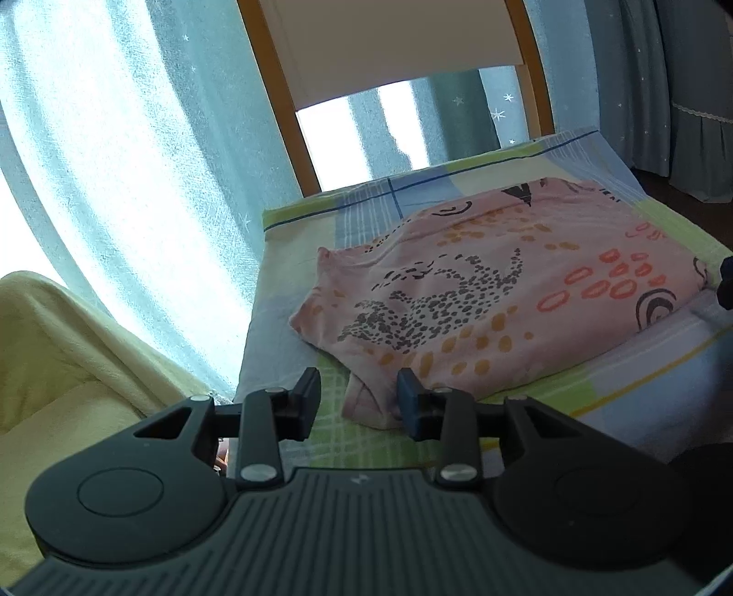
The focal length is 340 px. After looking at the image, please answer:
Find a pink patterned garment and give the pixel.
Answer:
(495,284)

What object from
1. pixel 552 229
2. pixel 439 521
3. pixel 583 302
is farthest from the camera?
pixel 552 229

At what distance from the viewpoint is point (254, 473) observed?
6.2 centimetres

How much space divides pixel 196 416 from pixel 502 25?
21.19 inches

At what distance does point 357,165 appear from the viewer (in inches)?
20.69

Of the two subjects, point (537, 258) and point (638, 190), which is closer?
point (537, 258)

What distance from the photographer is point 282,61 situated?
0.364m

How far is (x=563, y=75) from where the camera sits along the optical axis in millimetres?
686

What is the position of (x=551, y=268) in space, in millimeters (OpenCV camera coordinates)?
(120, -21, 192)

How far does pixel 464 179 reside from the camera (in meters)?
0.370

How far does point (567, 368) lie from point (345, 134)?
47.2cm

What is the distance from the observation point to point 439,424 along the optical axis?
0.332 ft

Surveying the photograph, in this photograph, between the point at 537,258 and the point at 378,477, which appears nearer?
the point at 378,477

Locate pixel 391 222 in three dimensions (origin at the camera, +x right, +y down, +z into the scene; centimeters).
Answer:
(3.1, -8.4, 35.1)

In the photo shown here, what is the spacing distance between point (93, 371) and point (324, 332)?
1.084 feet

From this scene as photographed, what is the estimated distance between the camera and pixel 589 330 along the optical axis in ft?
0.498

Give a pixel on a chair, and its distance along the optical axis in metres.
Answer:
[380, 211], 0.370 metres

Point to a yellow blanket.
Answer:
(60,366)

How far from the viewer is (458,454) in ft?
0.226

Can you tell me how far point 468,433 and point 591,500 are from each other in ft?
0.121
